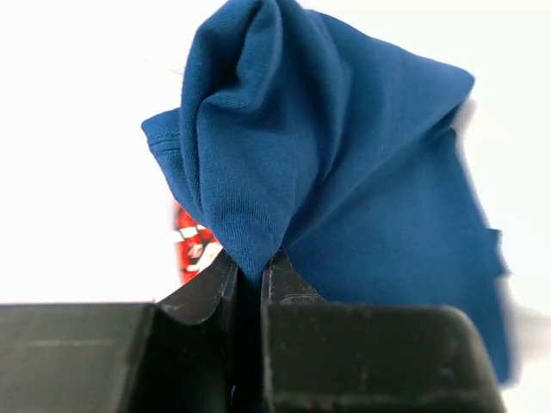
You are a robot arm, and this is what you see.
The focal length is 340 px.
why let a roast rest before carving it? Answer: Resting helps the meat hold on to its juices, so less runs out when you slice it.
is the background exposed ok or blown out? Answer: It's very bright and mostly washed out to white.
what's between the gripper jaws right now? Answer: A piece of blue fabric is pinched between the jaws.
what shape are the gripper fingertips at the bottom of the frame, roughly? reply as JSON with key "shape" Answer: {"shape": "blocky, roughly rectangular"}
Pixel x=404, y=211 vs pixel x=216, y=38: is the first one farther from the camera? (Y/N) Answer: Y
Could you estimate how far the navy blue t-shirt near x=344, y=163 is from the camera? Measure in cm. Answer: approximately 17.3 centimetres
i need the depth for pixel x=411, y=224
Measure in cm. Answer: approximately 23.0 centimetres
